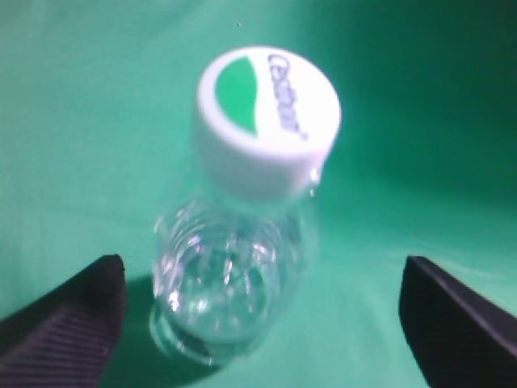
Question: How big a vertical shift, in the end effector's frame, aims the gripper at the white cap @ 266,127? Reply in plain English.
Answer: Go 55 mm up.

